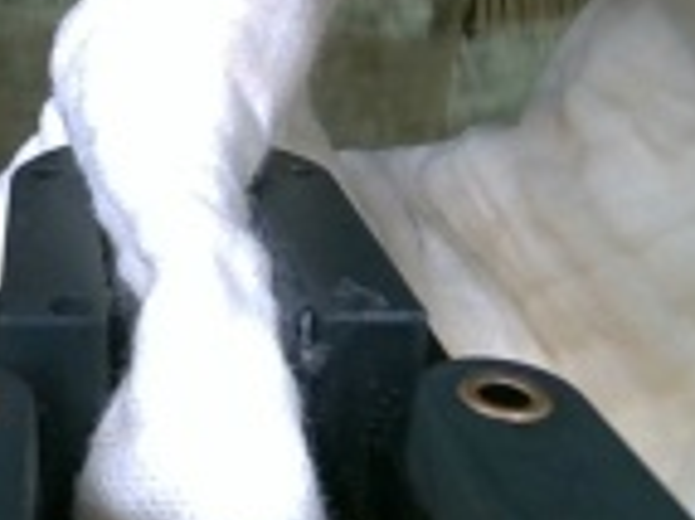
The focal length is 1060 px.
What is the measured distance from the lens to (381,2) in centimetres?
22.8

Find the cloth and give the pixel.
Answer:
(196,279)

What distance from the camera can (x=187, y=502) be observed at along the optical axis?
0.07 meters

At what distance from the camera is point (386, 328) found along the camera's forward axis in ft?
0.25

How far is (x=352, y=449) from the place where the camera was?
0.254 feet
